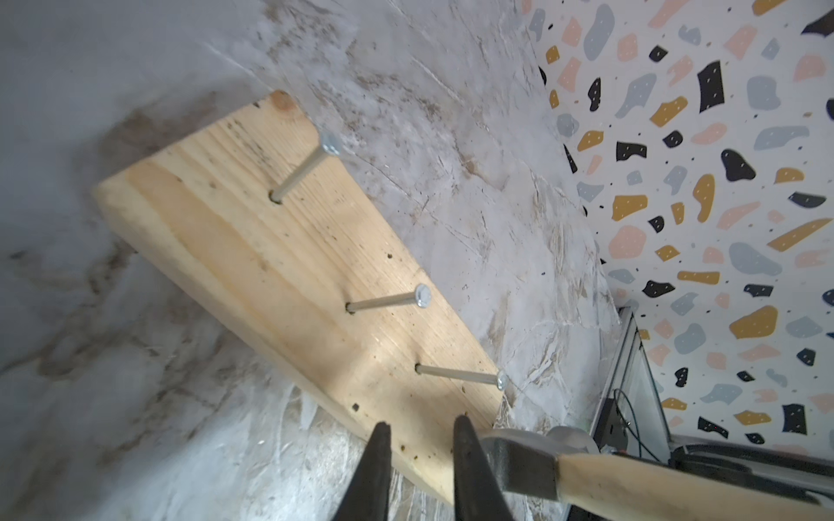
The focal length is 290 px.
Along the gripper's forward direction, how far do the fingertips have left to the pale wooden plank at column 279, row 252?
About 4.1 centimeters.
Measure the sideways offset of the pale wooden plank at column 279, row 252 from the jaws.
Left: 5.1 centimeters.
What is the up/down distance the TCP must travel in the tool frame to align with the pale wooden plank at column 279, row 252?
Up: 4.3 centimeters.
